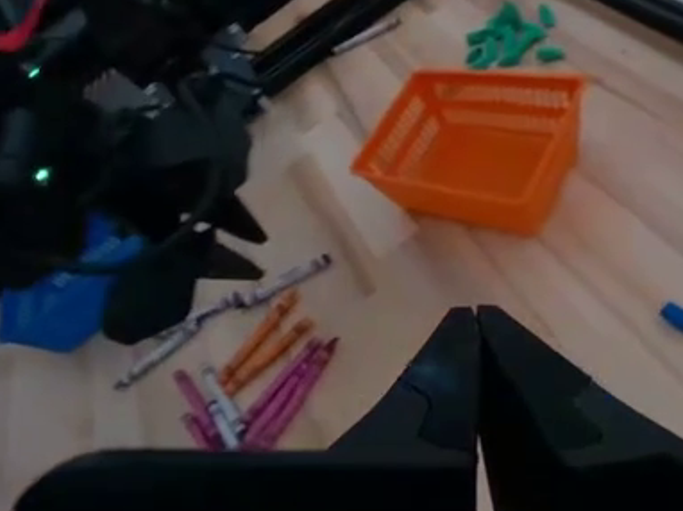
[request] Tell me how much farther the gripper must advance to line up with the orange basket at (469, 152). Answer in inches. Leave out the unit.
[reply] 14.7
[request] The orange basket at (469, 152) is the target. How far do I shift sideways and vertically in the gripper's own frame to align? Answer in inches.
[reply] right by 1.3, down by 2.0
